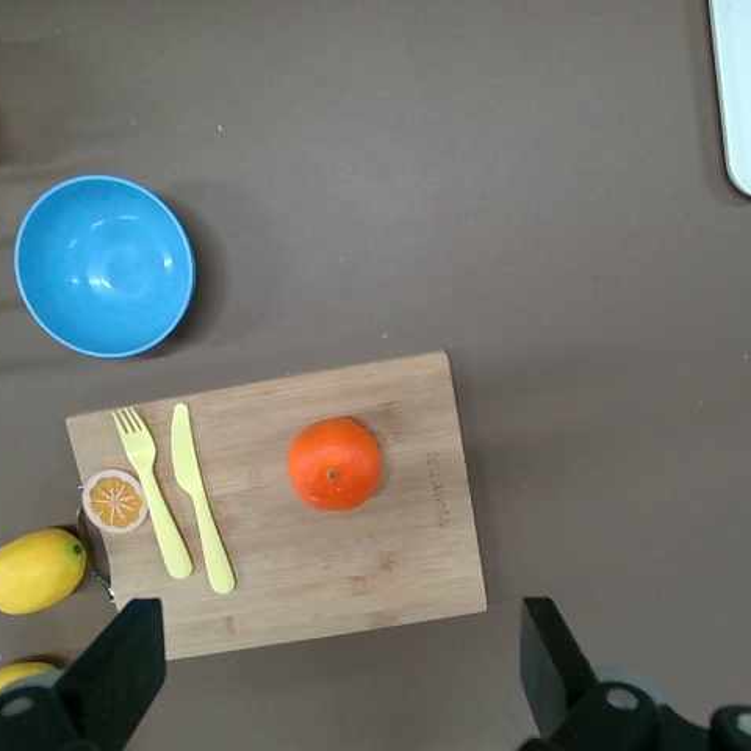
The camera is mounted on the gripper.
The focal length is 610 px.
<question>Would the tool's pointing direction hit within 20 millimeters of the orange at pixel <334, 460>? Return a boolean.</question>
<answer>false</answer>
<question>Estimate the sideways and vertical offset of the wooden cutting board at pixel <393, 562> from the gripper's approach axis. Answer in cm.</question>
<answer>Go 2.0 centimeters to the right and 13.2 centimeters down.</answer>
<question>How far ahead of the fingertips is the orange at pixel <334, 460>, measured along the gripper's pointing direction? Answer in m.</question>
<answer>0.305 meters.</answer>
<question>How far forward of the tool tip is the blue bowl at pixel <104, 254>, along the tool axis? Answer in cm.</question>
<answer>It's 34.4 centimeters.</answer>
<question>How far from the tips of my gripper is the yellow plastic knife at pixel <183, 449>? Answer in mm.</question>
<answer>388 millimeters in a straight line.</answer>
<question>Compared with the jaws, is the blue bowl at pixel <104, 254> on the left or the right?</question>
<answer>Confirmed: left.</answer>
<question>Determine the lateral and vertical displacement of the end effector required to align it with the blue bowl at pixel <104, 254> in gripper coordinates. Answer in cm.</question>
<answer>In the end effector's frame, pointing the fingers straight at the blue bowl at pixel <104, 254> calls for a shift of 21.9 centimeters to the left and 13.8 centimeters up.</answer>
